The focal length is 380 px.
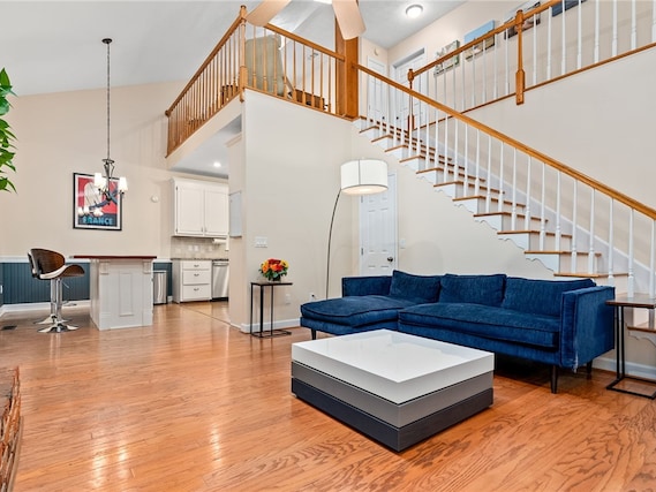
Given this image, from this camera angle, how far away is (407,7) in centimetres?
664

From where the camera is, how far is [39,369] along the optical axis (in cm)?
312

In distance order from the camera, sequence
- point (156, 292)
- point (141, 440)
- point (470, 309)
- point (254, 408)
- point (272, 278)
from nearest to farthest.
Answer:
point (141, 440), point (254, 408), point (470, 309), point (272, 278), point (156, 292)

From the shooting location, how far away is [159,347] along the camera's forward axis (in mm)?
3912

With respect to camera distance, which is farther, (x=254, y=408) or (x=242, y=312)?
(x=242, y=312)

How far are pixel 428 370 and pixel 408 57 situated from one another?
6968 mm

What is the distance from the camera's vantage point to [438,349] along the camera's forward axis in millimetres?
2528

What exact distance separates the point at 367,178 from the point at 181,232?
4.88m

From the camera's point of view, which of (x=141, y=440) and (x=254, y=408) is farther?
(x=254, y=408)

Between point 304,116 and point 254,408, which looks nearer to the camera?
point 254,408

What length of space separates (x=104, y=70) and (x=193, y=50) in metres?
1.49

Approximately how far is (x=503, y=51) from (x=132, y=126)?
6574mm

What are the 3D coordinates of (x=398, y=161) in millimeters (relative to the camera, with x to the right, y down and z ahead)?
(945, -1137, 5216)

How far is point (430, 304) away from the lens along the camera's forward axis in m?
3.76

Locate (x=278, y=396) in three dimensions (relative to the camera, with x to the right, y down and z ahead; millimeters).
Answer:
(-340, 1029, 2598)

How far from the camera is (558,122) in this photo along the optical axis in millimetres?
4440

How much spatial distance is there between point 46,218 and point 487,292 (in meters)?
7.00

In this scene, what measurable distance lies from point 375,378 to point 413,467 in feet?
1.39

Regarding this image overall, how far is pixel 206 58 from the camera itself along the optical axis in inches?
257

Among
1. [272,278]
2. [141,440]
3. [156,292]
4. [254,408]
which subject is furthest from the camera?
[156,292]

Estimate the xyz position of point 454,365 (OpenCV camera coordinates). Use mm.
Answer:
(707, 671, 2171)

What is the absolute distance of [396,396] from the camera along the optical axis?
1.89 m

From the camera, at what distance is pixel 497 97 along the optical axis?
5.28 meters
